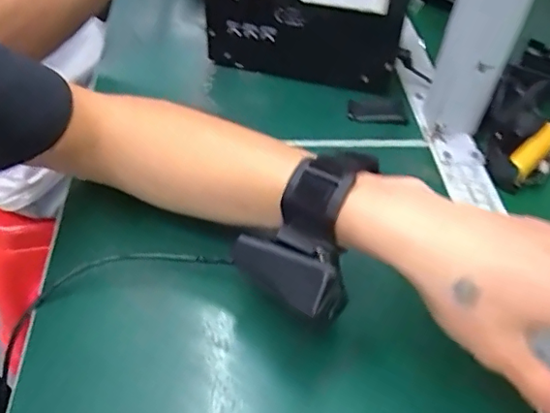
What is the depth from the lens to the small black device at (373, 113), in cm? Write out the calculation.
Edges: (347, 109), (405, 111)
Real size across the view ≈ 5.4 cm
Size in the image = √((405 − 347)² + (111 − 109)²) = 58 px
Focal length ≈ 540 px
Distance from the camera = focal length × real size ÷ size in the image = 540 × 5.4 ÷ 58 = 50.3 cm
